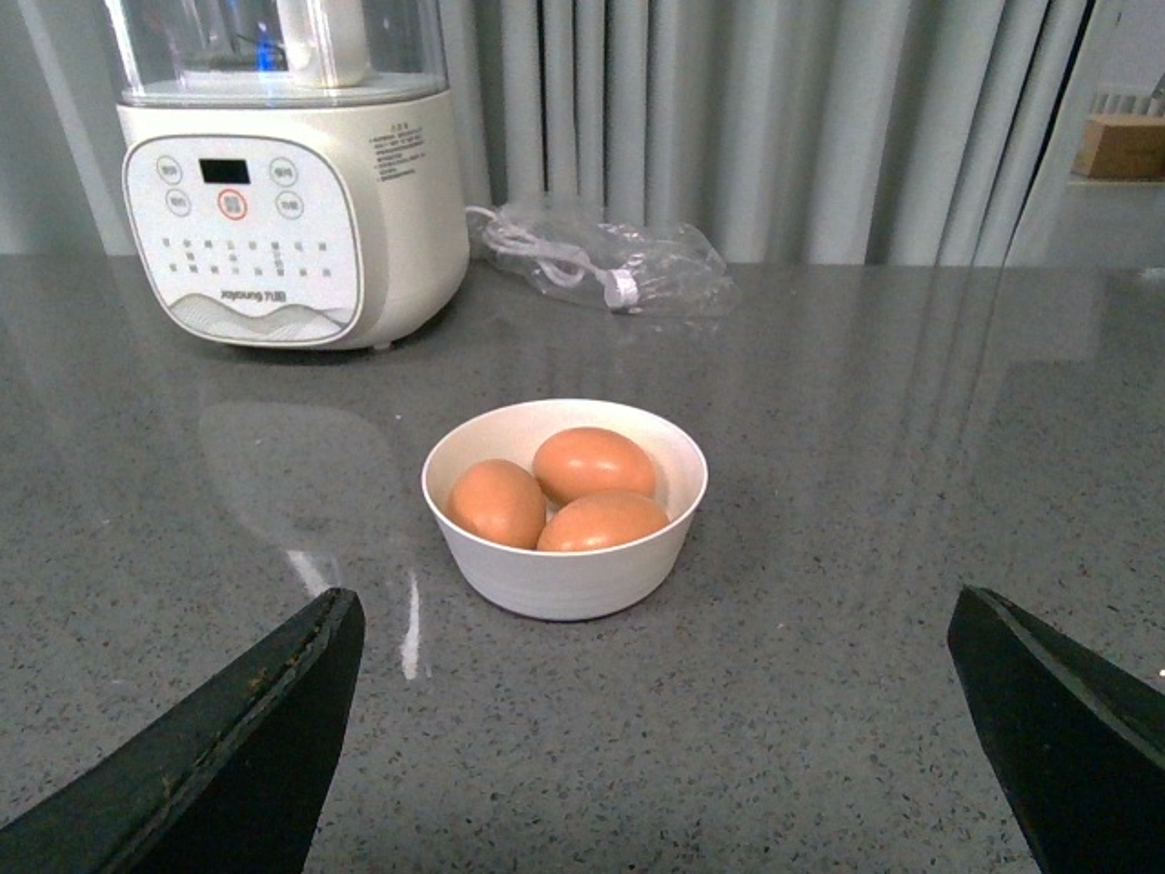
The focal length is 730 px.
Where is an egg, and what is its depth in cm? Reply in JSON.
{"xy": [496, 501], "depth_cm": 29.6}
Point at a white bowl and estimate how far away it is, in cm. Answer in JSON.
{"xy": [565, 587], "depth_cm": 27.2}
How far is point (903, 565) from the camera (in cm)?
32.3
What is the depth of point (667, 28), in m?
0.614
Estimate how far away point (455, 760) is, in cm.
23.8
